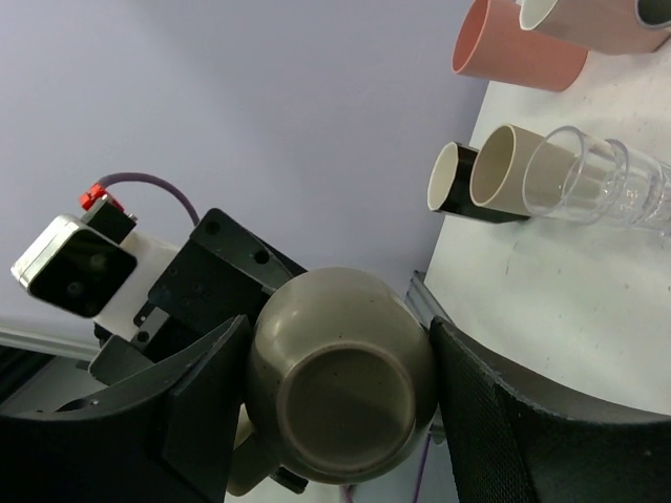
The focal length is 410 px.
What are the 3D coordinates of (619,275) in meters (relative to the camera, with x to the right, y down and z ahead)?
(0.234, 0.020, 0.333)

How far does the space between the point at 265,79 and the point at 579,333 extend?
0.61m

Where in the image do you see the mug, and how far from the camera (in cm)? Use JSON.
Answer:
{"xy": [340, 390], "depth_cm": 10.7}

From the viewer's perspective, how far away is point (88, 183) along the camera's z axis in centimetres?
74.8

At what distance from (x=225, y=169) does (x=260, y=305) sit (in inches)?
23.61

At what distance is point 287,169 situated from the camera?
30.00 inches

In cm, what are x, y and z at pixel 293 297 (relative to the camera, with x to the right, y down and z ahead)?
(-1.2, 1.3, 12.0)

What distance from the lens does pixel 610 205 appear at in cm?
27.1

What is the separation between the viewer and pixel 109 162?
0.74 meters

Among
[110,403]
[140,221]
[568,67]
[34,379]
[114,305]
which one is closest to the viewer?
[110,403]

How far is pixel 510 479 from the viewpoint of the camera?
2.53 inches

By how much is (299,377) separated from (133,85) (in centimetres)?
75.1

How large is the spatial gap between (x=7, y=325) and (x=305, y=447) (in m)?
0.96

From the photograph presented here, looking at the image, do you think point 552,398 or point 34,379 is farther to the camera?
point 34,379

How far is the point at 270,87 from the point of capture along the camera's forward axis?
2.358 ft

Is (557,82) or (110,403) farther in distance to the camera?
(557,82)

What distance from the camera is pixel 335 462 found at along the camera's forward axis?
0.11 m

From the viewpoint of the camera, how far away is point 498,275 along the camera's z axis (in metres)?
0.53
